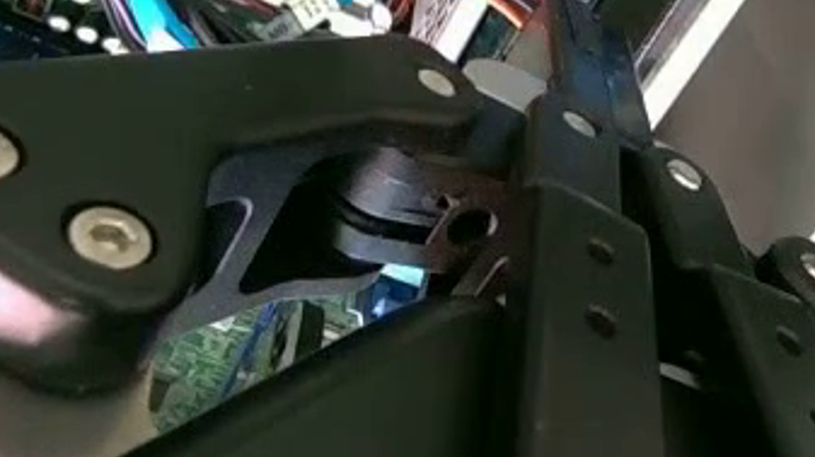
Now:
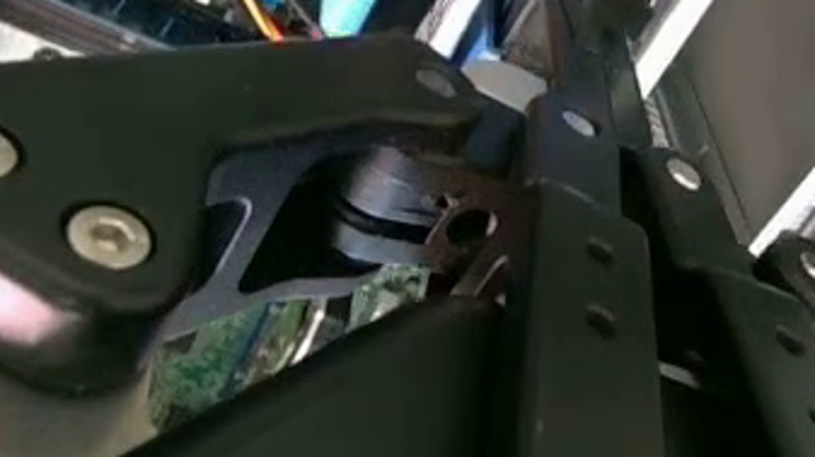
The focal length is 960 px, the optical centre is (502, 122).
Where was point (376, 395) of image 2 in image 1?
on the gripper
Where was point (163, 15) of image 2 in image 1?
hidden
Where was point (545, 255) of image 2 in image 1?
on the gripper
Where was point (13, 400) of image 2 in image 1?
on the gripper
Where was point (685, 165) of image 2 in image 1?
on the gripper
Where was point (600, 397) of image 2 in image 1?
on the gripper
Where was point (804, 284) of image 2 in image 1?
on the gripper
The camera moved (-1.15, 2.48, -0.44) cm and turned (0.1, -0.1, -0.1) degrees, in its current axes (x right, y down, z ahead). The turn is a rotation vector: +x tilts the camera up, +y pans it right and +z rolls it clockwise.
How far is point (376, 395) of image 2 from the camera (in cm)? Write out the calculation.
In image 1: it moves with the camera, so can't triangulate
Depth ≈ 7.5 cm
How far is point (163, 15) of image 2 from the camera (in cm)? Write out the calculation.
In image 1: hidden, so can't triangulate
Depth ≈ 31.8 cm
